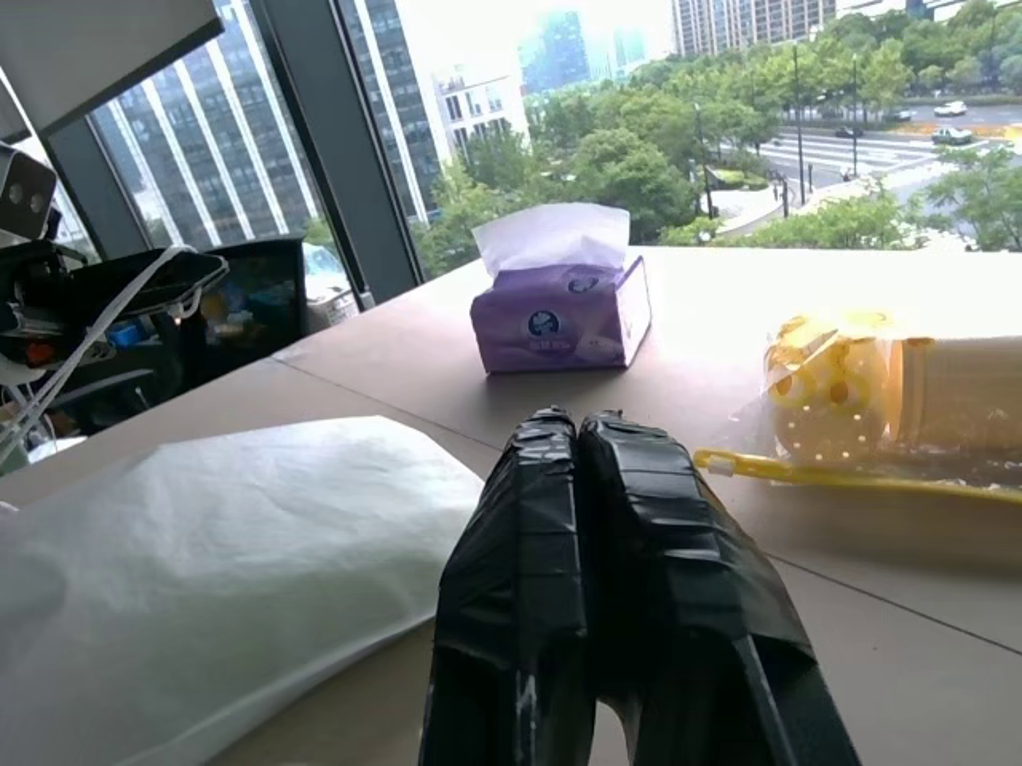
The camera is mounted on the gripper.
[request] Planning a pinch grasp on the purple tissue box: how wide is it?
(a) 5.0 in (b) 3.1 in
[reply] b
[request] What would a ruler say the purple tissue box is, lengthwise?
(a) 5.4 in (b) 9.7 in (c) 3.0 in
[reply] a
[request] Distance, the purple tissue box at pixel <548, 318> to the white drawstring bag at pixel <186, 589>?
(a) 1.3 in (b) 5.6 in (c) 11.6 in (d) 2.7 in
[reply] c
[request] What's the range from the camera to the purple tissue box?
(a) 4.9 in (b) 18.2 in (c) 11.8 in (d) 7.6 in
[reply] b
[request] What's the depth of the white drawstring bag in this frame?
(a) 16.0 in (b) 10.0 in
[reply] b
